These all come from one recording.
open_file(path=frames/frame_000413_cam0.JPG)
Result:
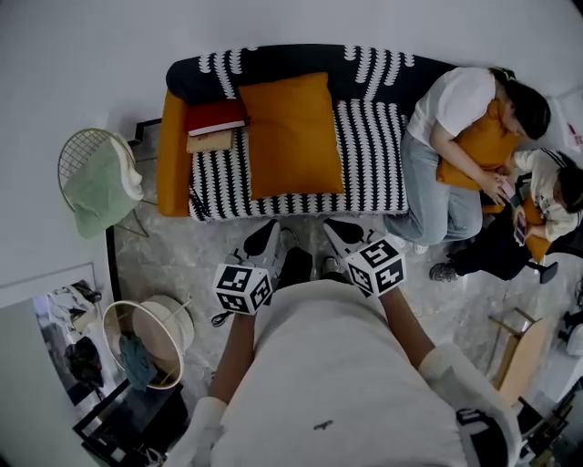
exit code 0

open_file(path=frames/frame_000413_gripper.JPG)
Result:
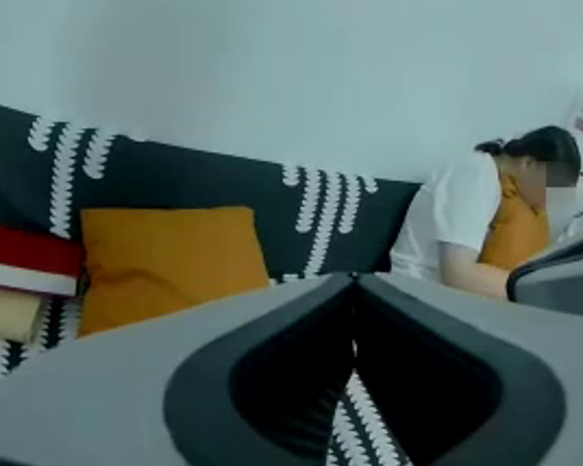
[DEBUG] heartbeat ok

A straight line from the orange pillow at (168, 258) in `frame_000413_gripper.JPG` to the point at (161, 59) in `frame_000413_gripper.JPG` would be 16.2 in long.
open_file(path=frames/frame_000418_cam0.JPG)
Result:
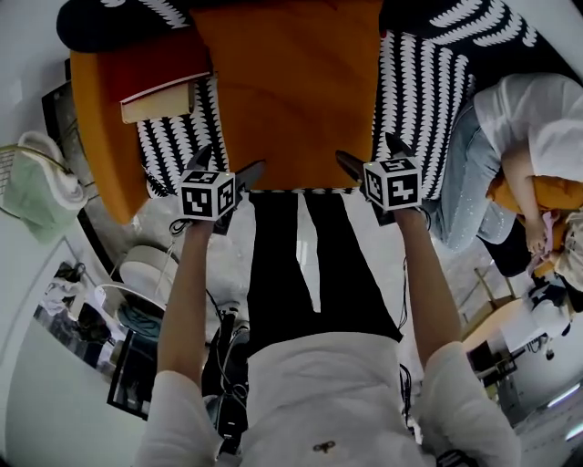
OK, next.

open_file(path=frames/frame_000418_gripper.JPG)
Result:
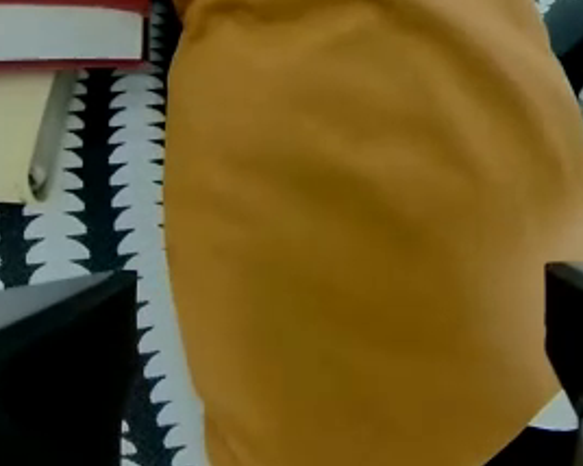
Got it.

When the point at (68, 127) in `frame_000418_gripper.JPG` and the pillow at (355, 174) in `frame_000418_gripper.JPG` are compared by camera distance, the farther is the point at (68, 127) in `frame_000418_gripper.JPG`.
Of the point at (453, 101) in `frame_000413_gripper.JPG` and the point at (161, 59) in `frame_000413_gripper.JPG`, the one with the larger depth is the point at (453, 101) in `frame_000413_gripper.JPG`.
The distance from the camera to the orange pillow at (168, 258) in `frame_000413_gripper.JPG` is 25.4 in.
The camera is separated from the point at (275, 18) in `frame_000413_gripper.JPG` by 24.7 in.
